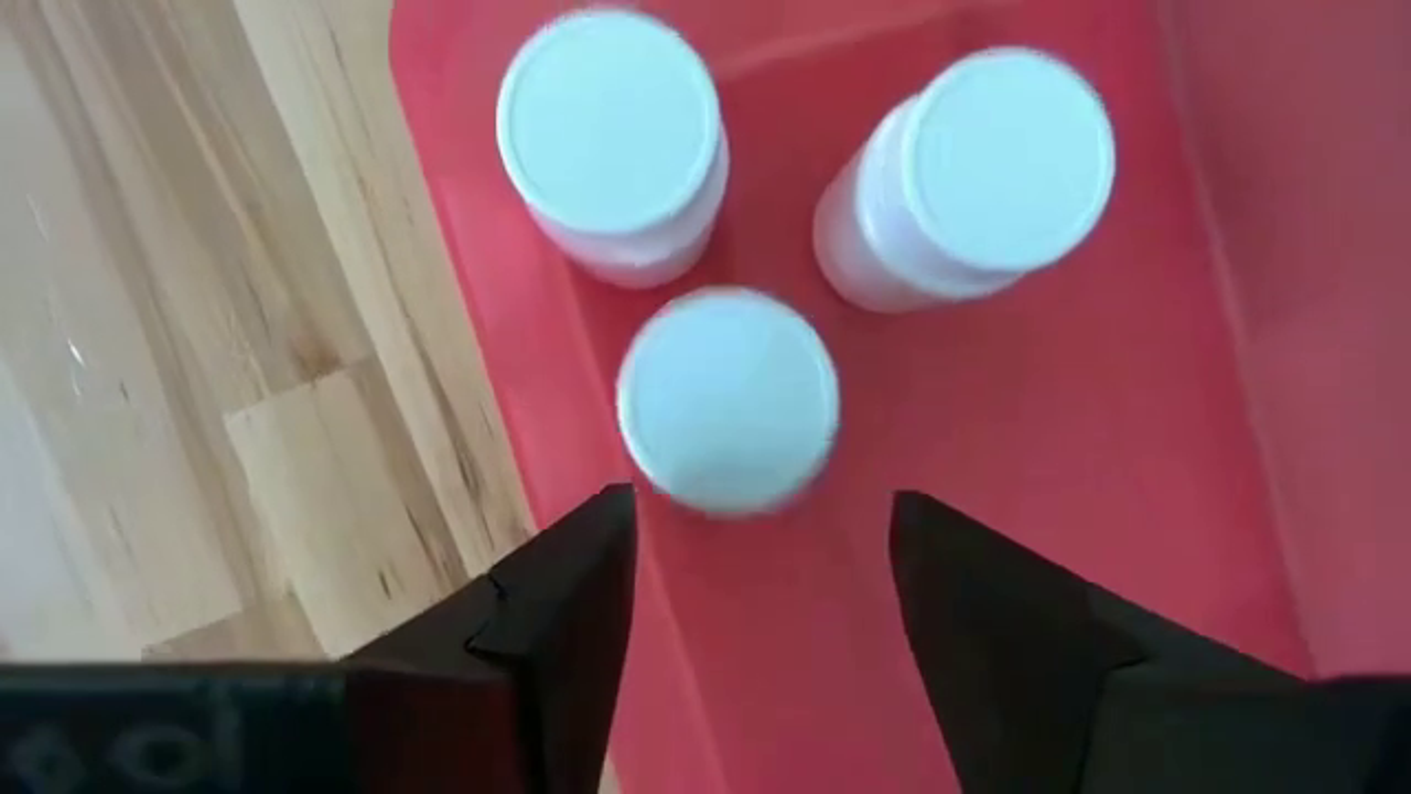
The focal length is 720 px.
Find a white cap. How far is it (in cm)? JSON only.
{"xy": [728, 378], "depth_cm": 11.3}
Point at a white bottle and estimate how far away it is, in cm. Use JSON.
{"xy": [609, 133], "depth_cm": 11.2}
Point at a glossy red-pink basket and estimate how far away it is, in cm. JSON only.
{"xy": [1143, 409], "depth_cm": 19.2}
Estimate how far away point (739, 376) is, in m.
0.113
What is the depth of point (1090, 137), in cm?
11.4
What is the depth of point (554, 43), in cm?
11.1
